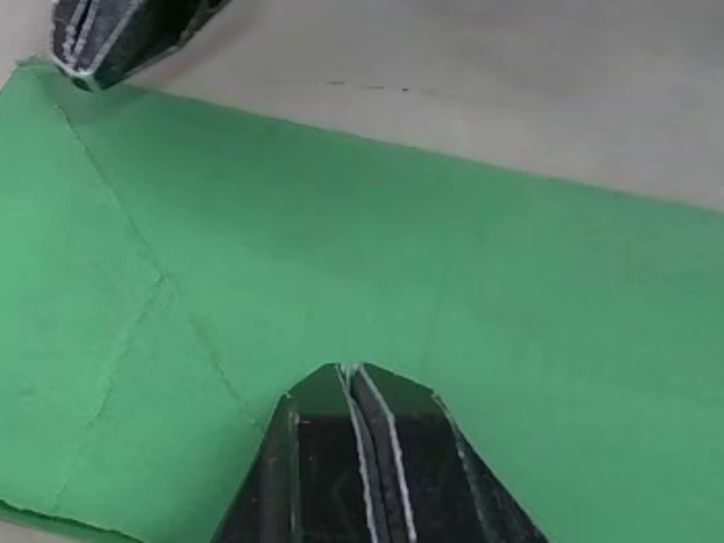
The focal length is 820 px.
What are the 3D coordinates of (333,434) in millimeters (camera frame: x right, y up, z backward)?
(-3, -15, -74)

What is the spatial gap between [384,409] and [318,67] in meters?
0.085

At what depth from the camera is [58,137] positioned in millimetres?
126

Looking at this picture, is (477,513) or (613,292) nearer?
(477,513)

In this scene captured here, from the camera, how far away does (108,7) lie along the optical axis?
10.7 cm

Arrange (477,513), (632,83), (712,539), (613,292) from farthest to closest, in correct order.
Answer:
(632,83) → (613,292) → (712,539) → (477,513)

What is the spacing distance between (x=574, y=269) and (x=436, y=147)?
0.104 ft

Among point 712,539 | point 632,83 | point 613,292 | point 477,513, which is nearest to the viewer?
point 477,513

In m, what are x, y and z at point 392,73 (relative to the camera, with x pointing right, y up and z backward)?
(0.005, 0.035, -0.150)

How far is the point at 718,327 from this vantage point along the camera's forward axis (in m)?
0.118

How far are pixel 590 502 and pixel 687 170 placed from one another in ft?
0.229

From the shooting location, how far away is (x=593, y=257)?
0.412ft

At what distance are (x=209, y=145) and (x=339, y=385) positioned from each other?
57mm

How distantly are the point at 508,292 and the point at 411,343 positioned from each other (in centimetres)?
1.8

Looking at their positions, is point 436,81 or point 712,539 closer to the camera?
point 712,539

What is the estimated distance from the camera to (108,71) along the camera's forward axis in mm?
110

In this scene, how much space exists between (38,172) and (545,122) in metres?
0.085

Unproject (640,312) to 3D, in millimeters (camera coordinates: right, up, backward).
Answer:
(39, -6, -118)

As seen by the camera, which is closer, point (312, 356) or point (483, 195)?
point (312, 356)

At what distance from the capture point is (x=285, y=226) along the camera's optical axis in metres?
0.119

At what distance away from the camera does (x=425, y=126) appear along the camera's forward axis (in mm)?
142

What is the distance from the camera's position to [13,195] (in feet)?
0.383

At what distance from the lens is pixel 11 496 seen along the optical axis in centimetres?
8.6
